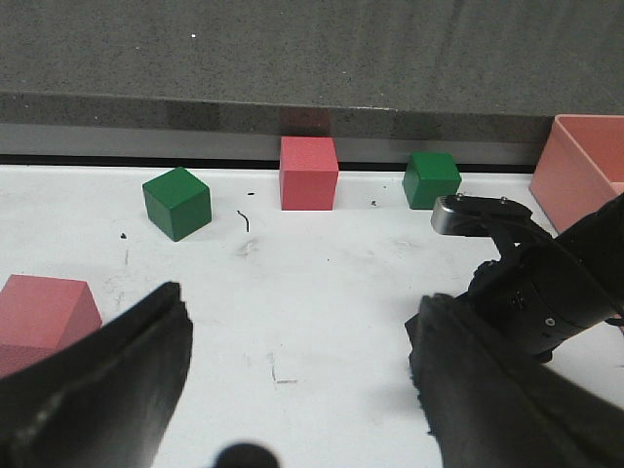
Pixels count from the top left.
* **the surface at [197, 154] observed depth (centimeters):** 57.5
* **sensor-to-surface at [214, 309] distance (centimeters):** 44.2
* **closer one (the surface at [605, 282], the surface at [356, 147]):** surface at [605, 282]
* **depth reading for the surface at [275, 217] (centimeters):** 53.4
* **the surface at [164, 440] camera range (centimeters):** 35.6
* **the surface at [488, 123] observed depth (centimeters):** 57.0
